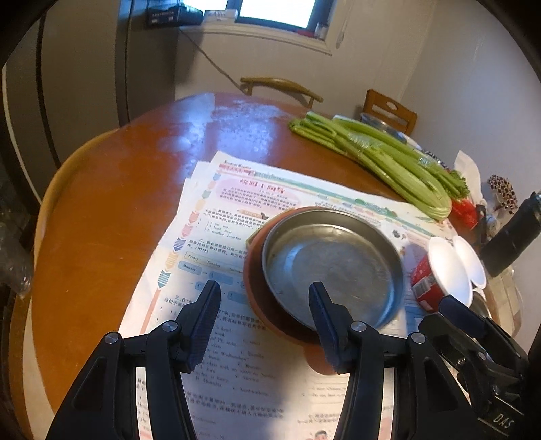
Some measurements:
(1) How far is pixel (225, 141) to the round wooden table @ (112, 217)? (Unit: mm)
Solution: 230 millimeters
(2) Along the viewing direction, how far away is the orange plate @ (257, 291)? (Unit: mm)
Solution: 149 millimeters
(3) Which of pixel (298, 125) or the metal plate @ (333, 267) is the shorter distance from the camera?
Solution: the metal plate @ (333, 267)
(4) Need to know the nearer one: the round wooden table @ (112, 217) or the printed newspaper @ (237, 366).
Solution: the printed newspaper
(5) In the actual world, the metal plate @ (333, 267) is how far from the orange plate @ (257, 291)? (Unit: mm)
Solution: 77 millimeters
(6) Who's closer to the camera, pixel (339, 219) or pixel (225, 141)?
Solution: pixel (339, 219)
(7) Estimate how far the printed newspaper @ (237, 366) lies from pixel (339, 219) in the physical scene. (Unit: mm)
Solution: 169 millimeters
